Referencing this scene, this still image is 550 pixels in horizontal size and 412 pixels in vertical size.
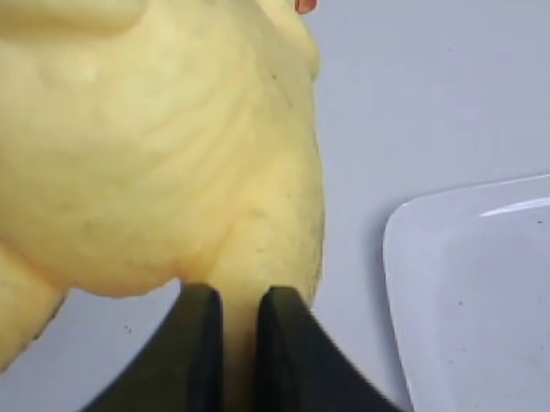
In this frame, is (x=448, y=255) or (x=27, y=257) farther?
(x=448, y=255)

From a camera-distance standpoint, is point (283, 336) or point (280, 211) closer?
point (283, 336)

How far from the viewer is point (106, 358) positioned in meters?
0.476

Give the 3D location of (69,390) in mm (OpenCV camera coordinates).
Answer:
(-132, 119, 466)

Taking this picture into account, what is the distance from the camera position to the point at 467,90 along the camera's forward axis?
0.564 m

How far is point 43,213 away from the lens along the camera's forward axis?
0.400 ft

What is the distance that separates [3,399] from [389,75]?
1.213 ft

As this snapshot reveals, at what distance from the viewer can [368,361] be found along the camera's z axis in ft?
1.498

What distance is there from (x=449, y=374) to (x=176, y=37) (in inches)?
14.53

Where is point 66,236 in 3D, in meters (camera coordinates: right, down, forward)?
(-0.036, 0.005, 0.124)

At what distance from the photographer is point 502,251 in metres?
0.483

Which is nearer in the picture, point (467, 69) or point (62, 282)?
point (62, 282)

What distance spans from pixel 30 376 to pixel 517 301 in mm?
316

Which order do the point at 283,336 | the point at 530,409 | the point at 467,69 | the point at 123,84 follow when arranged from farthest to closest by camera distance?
the point at 467,69
the point at 530,409
the point at 123,84
the point at 283,336

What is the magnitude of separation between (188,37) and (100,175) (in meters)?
0.028

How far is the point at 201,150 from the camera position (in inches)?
4.90

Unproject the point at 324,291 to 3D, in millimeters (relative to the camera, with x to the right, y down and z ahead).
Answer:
(33, 56, 485)

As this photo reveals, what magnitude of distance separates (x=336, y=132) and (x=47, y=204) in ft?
1.463

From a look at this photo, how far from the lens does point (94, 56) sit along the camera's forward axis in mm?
116

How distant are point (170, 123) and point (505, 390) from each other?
0.371 m

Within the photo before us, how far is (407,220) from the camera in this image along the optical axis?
1.612 ft

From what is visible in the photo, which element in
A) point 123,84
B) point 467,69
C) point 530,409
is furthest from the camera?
point 467,69

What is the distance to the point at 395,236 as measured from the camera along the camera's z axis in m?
0.486
